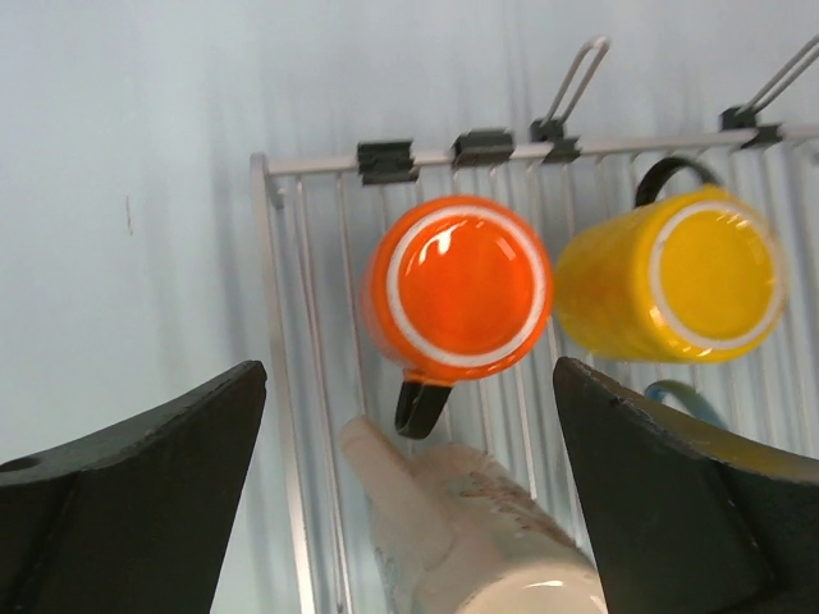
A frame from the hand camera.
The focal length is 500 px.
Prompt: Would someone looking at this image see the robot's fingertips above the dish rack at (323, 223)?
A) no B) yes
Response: A

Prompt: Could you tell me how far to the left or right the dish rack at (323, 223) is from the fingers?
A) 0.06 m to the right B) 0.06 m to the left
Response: B

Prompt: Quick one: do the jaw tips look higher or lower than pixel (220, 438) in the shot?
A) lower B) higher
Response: B

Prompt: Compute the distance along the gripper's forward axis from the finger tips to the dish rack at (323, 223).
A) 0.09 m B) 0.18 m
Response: B

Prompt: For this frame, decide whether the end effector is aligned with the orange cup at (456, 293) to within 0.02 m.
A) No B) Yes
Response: A

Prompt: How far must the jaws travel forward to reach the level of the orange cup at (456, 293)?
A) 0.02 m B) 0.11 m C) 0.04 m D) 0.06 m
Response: D

